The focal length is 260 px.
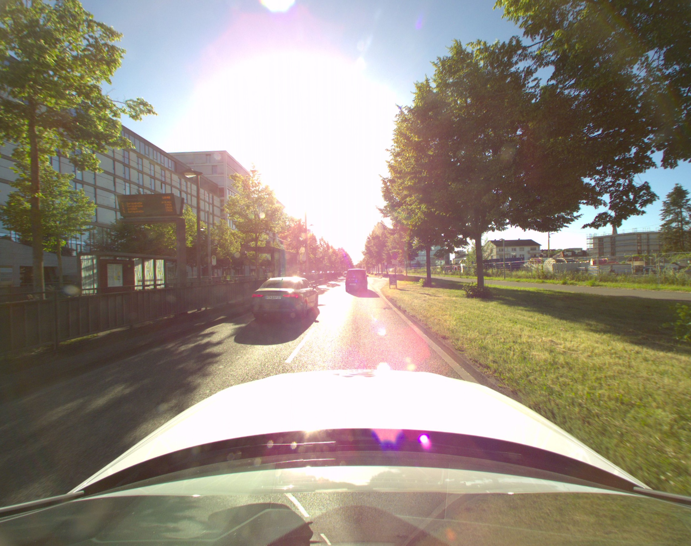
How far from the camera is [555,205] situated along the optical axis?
8.33 metres

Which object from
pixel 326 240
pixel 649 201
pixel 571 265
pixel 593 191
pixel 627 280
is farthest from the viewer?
pixel 326 240

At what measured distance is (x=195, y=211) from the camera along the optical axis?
8.37 metres

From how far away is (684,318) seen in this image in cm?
467

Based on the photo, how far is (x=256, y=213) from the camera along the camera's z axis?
14.1 metres

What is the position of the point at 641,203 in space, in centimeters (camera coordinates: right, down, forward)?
(699, -162, 621)

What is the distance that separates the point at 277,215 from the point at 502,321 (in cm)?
1314

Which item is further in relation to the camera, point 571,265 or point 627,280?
point 571,265

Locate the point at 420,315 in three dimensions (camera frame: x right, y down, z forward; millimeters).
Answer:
(2108, 1322, 7823)

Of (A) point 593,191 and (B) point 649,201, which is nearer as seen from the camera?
(B) point 649,201

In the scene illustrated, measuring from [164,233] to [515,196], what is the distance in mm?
26534

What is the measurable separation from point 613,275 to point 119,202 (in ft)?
87.1

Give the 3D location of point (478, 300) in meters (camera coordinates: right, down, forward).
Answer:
(5.73, 1.29, 11.54)

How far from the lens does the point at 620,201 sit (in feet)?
22.0

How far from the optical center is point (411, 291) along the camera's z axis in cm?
1685

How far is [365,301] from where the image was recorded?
1351 centimetres

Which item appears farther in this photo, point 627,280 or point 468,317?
point 627,280

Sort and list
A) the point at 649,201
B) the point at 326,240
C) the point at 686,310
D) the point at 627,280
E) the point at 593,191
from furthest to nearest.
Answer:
the point at 326,240
the point at 627,280
the point at 593,191
the point at 649,201
the point at 686,310

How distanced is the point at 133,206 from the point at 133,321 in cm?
378

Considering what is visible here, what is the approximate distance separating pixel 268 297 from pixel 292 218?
1677cm

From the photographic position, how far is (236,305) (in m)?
10.4

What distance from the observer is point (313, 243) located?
33.1 m

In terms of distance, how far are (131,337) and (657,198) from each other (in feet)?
40.2
